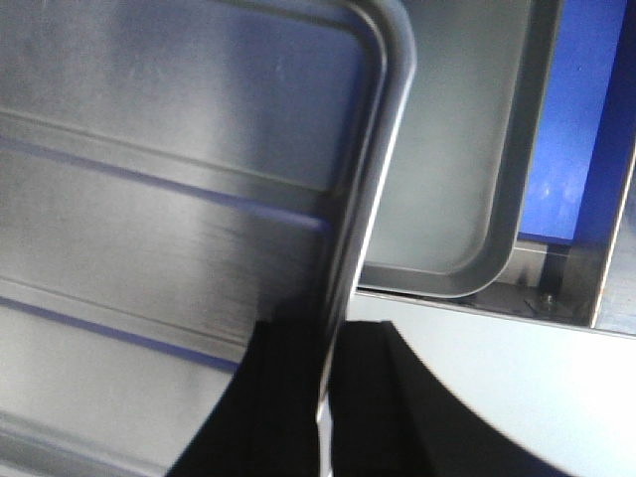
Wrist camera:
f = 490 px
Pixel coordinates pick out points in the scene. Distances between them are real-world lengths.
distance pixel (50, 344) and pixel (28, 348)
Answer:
0.008 m
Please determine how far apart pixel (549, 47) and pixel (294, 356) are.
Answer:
0.238 m
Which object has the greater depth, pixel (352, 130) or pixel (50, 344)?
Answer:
Pixel (50, 344)
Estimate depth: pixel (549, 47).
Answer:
0.260 m
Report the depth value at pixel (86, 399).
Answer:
0.140 m
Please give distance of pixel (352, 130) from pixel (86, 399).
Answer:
0.106 m
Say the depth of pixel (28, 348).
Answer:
0.139 m
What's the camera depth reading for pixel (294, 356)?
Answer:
0.095 m
